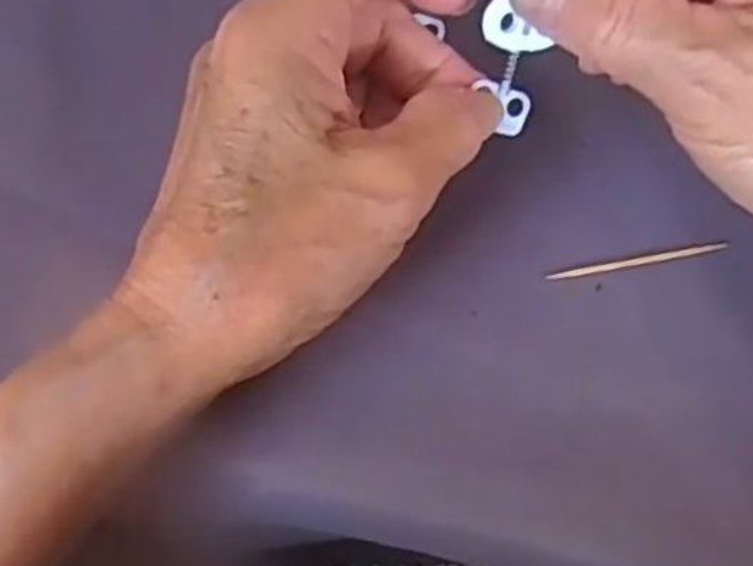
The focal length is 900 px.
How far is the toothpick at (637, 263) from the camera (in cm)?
28.5
